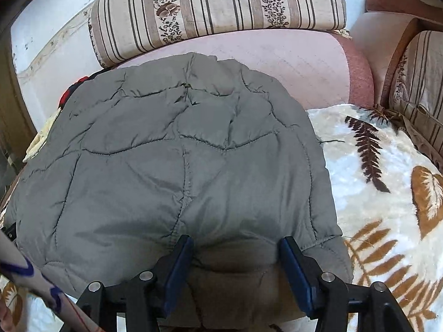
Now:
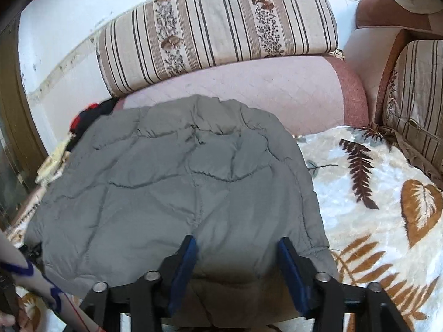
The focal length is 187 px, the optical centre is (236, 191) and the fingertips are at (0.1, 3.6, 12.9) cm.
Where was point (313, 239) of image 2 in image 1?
[322, 227]
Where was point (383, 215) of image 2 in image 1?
[394, 200]
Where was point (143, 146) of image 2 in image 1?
[125, 107]
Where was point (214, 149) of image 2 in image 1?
[209, 111]
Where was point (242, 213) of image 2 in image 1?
[240, 188]
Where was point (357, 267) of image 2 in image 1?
[369, 256]
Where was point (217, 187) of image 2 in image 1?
[210, 156]
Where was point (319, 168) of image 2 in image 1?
[324, 142]
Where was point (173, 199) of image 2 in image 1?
[157, 169]
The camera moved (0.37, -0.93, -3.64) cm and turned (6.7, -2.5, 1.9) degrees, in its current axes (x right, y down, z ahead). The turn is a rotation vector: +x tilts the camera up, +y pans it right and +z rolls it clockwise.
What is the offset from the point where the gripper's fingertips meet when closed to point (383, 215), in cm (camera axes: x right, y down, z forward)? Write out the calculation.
In image 1: (394, 200)
Lens distortion: too large to triangulate
Depth ≈ 20.1 cm
Right of the camera ≈ 20.6 cm
Down from the camera ≈ 3.3 cm
Offset = (right, down, depth) − fingertips = (20.6, 3.3, 20.1) − (0.1, 3.6, 12.9) = (20.5, -0.3, 7.2) cm
Between the fingers? no
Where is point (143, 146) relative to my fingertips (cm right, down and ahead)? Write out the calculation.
In image 1: (125, 107)
Lens distortion: too large to triangulate
Depth ≈ 19.7 cm
Right of the camera ≈ -11.1 cm
Down from the camera ≈ -5.4 cm
Offset = (right, down, depth) − fingertips = (-11.1, -5.4, 19.7) − (0.1, 3.6, 12.9) = (-11.2, -9.0, 6.8) cm
Between the fingers? no
